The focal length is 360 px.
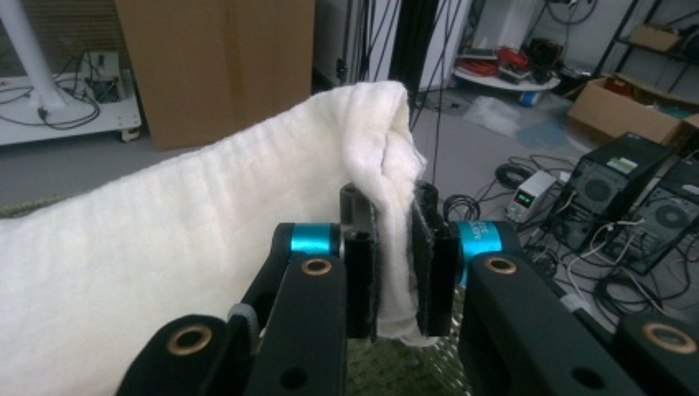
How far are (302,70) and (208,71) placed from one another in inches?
17.02

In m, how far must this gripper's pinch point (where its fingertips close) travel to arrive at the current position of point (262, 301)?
0.053

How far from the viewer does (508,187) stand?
1.666 meters

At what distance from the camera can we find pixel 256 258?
153 mm

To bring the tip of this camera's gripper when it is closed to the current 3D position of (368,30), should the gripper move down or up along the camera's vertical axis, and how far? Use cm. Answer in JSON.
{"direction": "up", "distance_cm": 46.7}

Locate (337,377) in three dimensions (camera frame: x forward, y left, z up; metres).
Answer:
(0.045, 0.002, -0.023)

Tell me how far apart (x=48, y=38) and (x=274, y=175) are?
2406 millimetres

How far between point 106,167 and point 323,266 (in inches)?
71.07

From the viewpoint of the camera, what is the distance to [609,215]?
49.89 inches

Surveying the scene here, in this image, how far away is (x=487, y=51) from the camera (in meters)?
2.459

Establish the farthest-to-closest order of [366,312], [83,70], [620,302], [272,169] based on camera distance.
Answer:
[83,70] > [620,302] > [272,169] > [366,312]

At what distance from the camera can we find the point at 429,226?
83 millimetres

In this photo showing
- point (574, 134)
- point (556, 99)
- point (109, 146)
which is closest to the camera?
point (109, 146)

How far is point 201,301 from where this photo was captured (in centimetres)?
14.5

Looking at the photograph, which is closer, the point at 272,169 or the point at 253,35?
the point at 272,169

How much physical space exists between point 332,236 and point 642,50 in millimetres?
3109

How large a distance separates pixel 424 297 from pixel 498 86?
2530mm

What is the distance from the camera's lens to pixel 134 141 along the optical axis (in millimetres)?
1699

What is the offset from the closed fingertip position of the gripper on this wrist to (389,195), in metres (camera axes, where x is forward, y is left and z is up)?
(-0.018, -0.002, 0.007)

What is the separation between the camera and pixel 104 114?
1.660 metres

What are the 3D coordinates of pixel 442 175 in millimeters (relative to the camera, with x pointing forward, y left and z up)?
(1723, -450, 104)

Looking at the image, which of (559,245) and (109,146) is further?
(109,146)

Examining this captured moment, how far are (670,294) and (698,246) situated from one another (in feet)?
1.250

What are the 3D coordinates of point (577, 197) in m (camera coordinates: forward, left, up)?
(1.295, -0.832, 0.001)

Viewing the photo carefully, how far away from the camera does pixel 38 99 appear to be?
1.622 m

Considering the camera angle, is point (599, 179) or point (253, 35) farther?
point (253, 35)

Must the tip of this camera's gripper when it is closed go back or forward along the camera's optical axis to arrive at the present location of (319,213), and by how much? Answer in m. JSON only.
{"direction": "forward", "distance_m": 0.041}
